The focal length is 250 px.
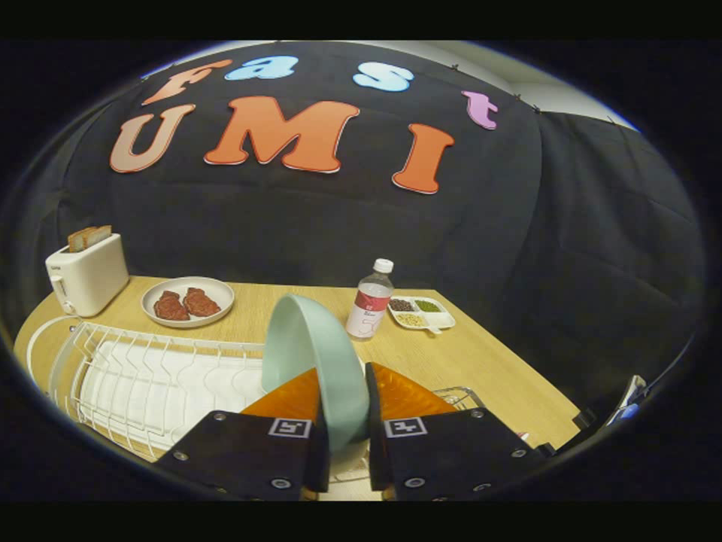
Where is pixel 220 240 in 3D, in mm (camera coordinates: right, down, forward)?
(-347, -91, 540)

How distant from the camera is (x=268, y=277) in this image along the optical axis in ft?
2.007

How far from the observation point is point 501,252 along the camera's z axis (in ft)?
2.542

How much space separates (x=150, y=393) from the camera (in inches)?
7.27

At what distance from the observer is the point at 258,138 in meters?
0.460

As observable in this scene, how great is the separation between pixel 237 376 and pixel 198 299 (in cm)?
22.4

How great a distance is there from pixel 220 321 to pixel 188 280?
0.172 metres

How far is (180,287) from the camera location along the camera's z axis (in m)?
0.437

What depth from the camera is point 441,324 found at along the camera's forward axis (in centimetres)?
51.8

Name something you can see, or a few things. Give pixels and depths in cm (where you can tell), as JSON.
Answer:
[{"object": "water bottle", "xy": [371, 300]}, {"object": "small divided dish", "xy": [420, 313], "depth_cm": 54.8}, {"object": "pale green plate", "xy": [312, 354]}, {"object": "wooden table", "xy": [492, 377], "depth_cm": 36.9}, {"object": "white toaster", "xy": [86, 275]}, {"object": "white wire dish rack", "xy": [154, 377]}]

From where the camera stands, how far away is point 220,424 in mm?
59

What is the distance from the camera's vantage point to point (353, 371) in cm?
10.3

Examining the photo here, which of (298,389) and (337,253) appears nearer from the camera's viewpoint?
(298,389)

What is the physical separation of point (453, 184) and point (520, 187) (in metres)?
0.308

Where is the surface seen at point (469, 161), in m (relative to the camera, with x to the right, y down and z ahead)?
(0.325, -0.369, 0.610)

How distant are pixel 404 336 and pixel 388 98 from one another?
65.8 cm

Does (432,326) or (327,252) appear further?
(327,252)

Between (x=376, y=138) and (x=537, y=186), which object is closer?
(x=376, y=138)
